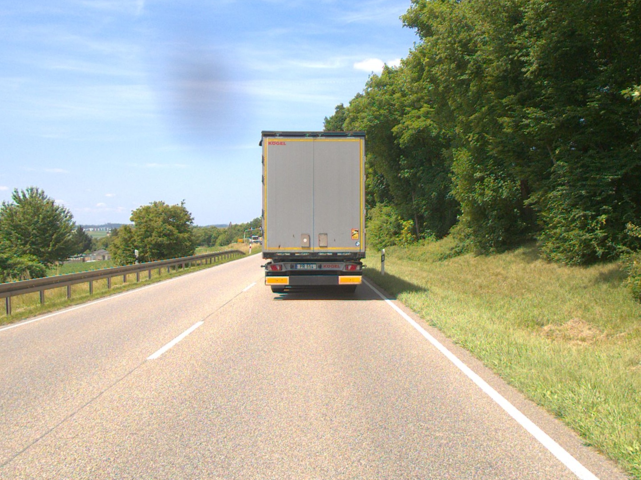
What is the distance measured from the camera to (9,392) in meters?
7.44

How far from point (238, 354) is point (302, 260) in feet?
35.8

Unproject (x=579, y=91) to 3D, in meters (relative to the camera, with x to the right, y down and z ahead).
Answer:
(8.28, -4.53, 22.75)

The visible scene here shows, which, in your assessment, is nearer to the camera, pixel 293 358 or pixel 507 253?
pixel 293 358

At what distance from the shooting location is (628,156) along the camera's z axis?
850 inches

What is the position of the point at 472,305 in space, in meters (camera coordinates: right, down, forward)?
(3.43, 1.40, 16.09)

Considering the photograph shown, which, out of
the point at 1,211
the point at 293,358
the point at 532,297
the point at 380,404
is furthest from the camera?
the point at 1,211

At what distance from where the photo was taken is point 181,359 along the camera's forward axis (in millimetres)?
9011

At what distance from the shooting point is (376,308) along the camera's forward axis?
15532 mm

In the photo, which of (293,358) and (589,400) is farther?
(293,358)

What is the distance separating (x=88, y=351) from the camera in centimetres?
1017

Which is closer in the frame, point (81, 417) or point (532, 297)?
point (81, 417)

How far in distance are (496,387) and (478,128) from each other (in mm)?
23895

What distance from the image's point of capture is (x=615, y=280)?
59.1ft

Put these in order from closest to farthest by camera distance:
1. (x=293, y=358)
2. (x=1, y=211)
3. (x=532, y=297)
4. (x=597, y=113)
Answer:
(x=293, y=358)
(x=532, y=297)
(x=597, y=113)
(x=1, y=211)

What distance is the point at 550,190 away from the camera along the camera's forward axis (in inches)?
1024

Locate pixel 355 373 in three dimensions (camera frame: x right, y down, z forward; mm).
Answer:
(390, 1446, 8084)

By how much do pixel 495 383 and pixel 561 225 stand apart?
18.3m

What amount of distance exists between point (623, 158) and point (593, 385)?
16.5m

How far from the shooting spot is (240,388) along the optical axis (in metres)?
7.42

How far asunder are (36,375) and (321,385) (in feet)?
11.6

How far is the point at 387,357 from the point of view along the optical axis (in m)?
9.43

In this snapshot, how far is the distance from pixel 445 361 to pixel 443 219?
5550 centimetres
